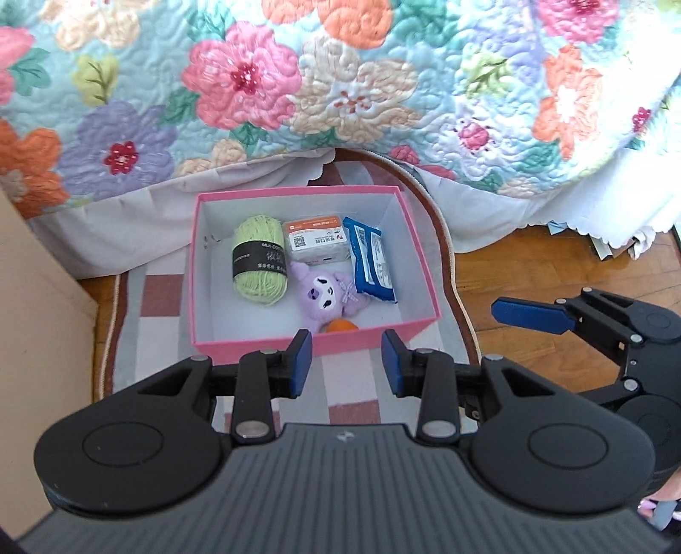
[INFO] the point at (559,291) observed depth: 56.4 centimetres
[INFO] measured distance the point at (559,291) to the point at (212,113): 70.9 centimetres
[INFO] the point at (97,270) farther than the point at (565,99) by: 6.9 centimetres
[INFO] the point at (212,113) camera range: 35.1 centimetres
